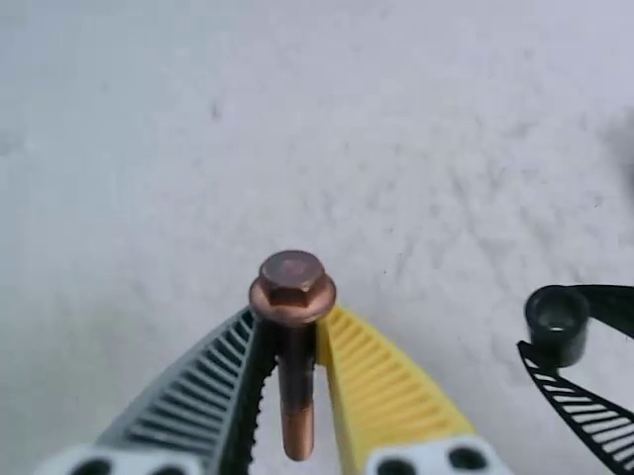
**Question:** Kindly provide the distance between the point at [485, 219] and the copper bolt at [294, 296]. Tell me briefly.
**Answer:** Straight line: 213 millimetres.

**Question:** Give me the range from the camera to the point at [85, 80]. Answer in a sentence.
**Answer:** The depth is 323 millimetres.

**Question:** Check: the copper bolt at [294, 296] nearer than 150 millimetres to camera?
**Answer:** yep

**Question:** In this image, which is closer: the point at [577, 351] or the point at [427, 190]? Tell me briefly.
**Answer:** Closer: the point at [577, 351]

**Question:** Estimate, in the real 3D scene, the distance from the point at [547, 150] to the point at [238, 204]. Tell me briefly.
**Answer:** Straight line: 208 millimetres.

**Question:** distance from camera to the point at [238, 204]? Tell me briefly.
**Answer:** 286 millimetres from the camera.

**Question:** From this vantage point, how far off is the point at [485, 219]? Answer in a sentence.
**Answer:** That's 281 millimetres.

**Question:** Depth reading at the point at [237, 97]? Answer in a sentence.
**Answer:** It's about 317 millimetres away.

